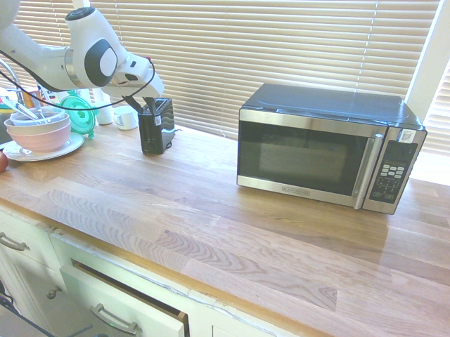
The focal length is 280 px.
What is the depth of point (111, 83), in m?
0.796
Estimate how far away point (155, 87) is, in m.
0.751
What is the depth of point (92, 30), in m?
0.606
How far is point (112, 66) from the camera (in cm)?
64.0
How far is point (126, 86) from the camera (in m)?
0.784
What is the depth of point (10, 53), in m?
0.546
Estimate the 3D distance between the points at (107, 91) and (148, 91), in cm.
15.0
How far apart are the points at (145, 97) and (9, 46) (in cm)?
33.9
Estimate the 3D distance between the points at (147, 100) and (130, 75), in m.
0.125
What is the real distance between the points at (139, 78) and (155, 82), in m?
0.048
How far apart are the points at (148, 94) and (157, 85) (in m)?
0.049
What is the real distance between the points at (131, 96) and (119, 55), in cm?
17.8
